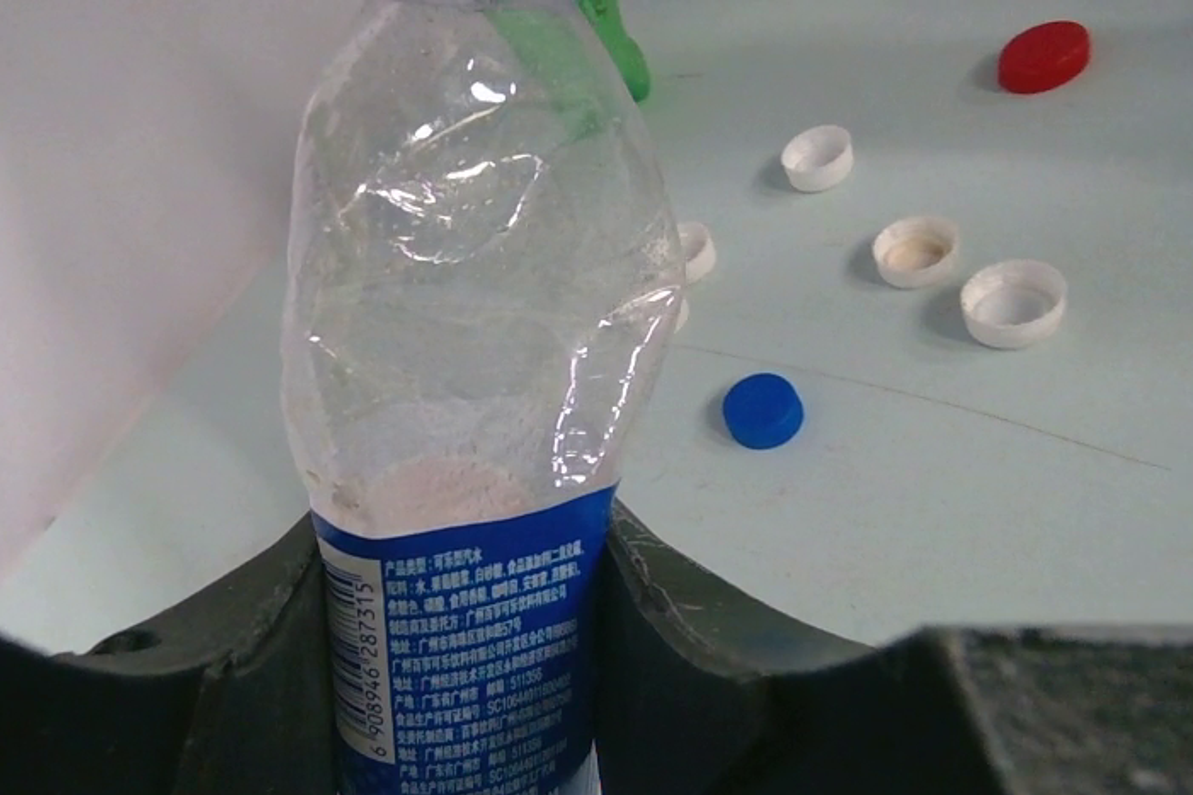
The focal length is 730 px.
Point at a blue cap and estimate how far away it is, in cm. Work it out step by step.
Pixel: (761, 400)
Edges: (729, 428), (798, 394)
Apparent size = sqrt((798 - 729)^2 + (428 - 394)^2) = 77 px
Real size ≈ 2.9 cm
Distance from the camera = focal length * real size / apparent size = 730 * 2.9 / 77 = 27.5 cm
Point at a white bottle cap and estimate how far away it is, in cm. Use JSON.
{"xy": [1011, 297], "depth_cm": 26.6}
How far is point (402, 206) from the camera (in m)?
0.089
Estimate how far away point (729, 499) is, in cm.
28.9
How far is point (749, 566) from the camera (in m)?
0.271
